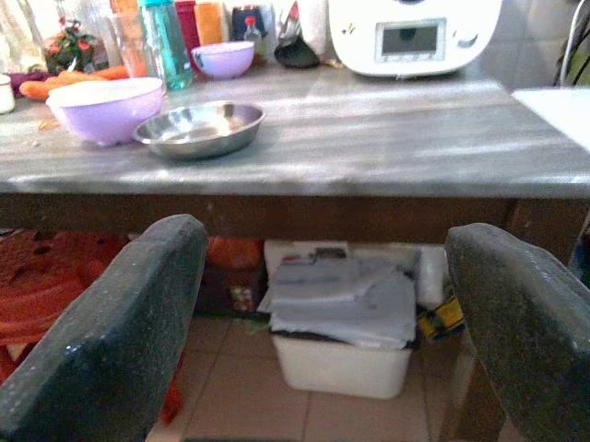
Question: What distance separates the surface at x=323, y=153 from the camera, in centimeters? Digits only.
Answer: 40

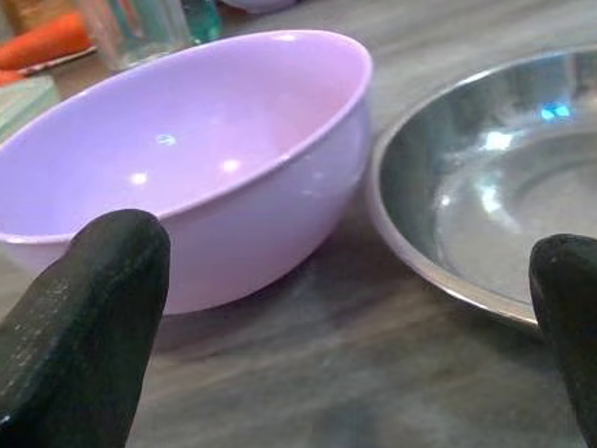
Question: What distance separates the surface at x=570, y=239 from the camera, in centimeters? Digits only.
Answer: 9

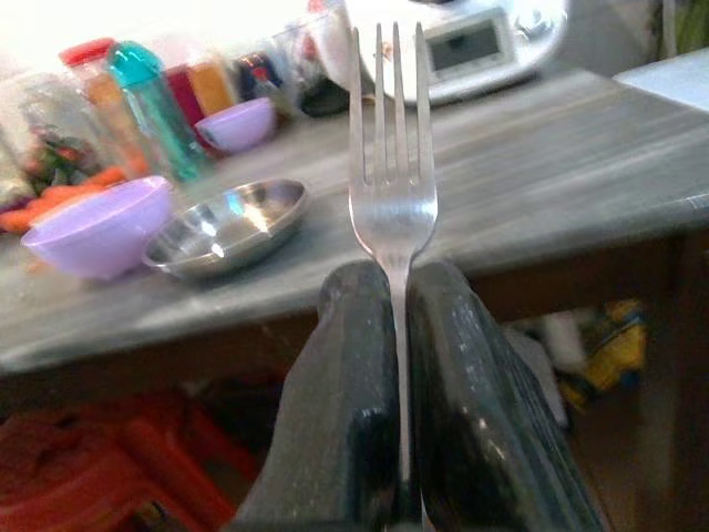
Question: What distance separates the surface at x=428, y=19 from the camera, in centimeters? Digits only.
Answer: 62

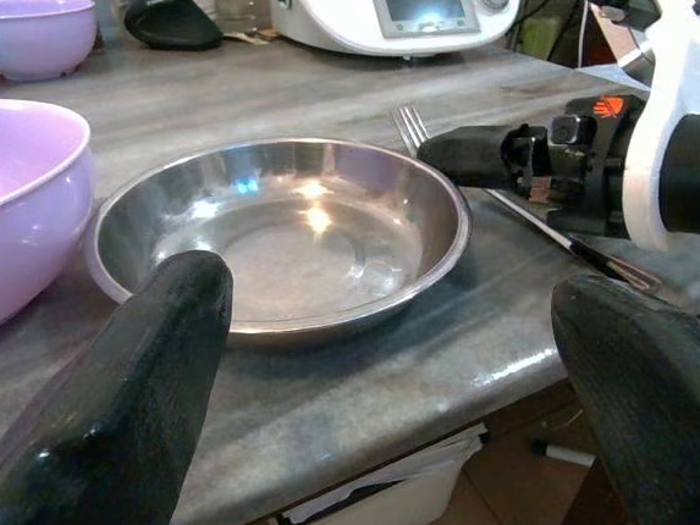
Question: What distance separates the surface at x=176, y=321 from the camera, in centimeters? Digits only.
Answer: 7

